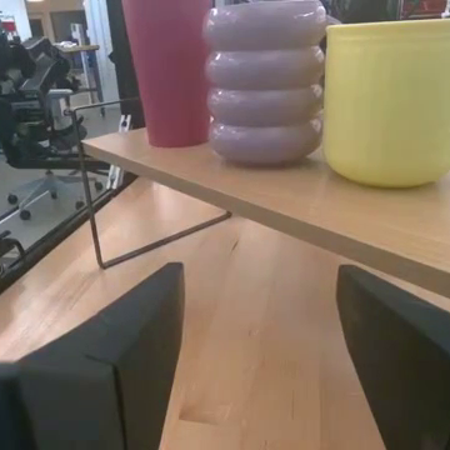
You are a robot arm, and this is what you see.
wrist cam up-down from the gripper's centerline to the red tumbler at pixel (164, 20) = up 3.7 inches
the lime-yellow mug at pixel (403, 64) side relative to gripper (left/right) = right
gripper lateral delta to the red tumbler = left 2.0 inches
the lime-yellow mug forward offset from the fingertips along the tool axis = 4.9 inches
the red tumbler distance to camera = 12.1 inches
